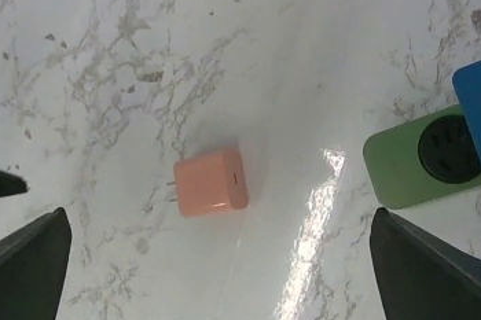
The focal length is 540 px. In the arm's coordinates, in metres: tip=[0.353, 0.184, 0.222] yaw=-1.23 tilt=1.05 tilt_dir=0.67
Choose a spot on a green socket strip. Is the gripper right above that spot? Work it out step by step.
Green socket strip: at (403, 183)
Spot straight below the gripper: (392, 211)
Gap right in the image ~ 0.013 m
Gap up in the image ~ 0.017 m
Image right, in the arm's axes = (cos(yaw), sin(yaw)) = (cos(-1.23), sin(-1.23)) = (0.334, -0.942)
Image up, in the arm's axes = (-sin(yaw), cos(yaw)) = (0.942, 0.334)
Move = gap right * image right + gap up * image up = 0.013 * (0.334, -0.942) + 0.017 * (0.942, 0.334) = (0.020, -0.007) m
New position = tip + move = (0.353, 0.184) + (0.020, -0.007) = (0.373, 0.177) m
Length of the move = sqrt(0.020**2 + (-0.007)**2) = 0.021 m
Lined up (within 0.02 m)? 0.021 >= 0.02, so no
